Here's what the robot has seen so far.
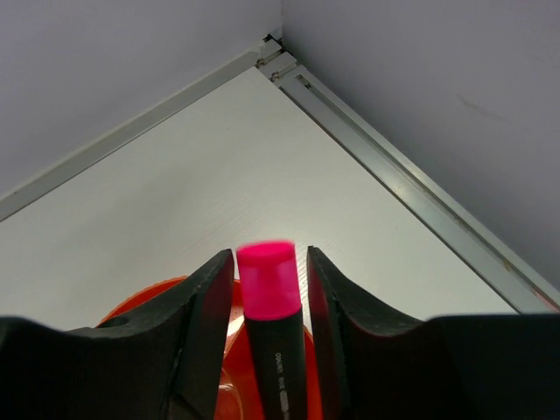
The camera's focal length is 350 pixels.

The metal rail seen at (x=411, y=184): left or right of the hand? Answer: right
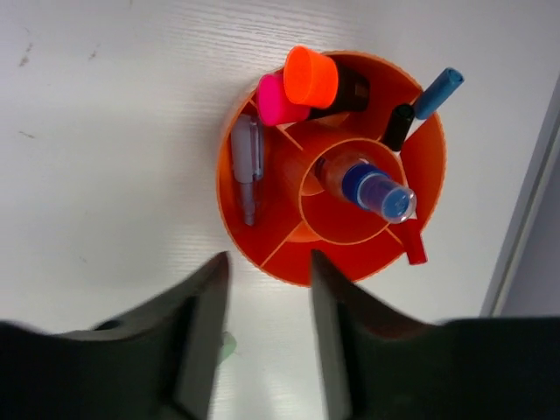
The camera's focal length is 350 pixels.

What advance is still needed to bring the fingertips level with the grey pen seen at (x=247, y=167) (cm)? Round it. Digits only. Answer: 10
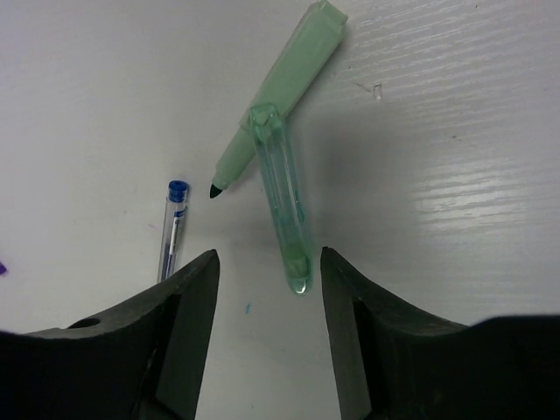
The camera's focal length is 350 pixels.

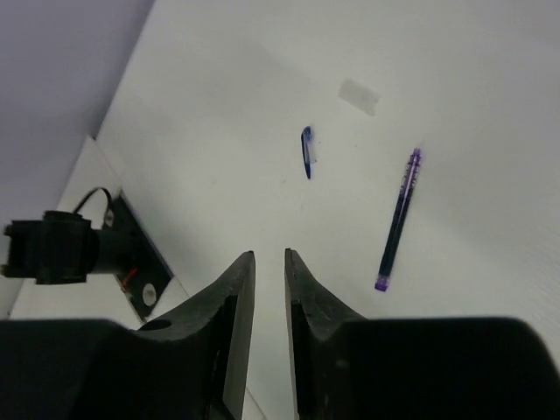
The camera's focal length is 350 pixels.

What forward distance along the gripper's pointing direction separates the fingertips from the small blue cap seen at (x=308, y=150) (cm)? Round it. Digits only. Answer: 18
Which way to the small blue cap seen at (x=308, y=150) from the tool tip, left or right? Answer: right
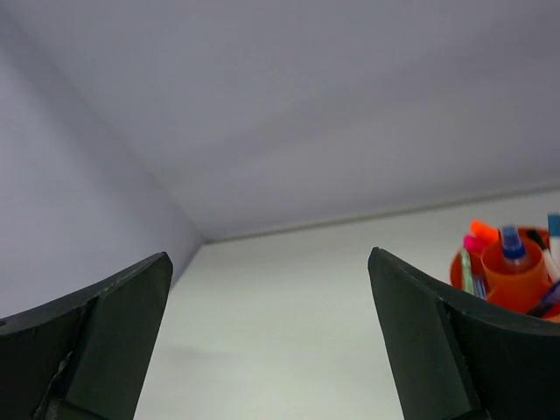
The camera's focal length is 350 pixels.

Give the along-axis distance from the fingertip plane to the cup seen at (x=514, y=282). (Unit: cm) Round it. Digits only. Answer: 10
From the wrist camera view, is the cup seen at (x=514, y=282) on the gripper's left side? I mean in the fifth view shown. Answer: no
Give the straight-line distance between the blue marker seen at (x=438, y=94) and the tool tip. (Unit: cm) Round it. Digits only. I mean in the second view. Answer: 14
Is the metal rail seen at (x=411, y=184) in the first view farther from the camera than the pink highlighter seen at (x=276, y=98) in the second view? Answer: yes
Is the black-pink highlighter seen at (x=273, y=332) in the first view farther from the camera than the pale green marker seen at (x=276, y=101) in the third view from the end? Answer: yes
